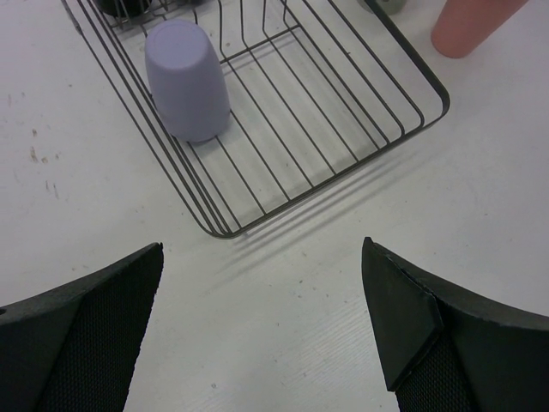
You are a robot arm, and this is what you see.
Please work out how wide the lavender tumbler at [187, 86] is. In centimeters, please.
Roughly 6.5 centimeters.

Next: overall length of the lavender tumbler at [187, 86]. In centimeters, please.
Roughly 11.7 centimeters.

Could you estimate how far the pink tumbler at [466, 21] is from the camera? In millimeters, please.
Roughly 392 millimeters.

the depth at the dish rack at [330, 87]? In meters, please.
Roughly 0.422 meters.

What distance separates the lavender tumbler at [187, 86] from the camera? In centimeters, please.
Roughly 28.5 centimeters.

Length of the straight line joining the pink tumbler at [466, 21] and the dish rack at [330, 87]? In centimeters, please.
Roughly 17.4 centimeters.

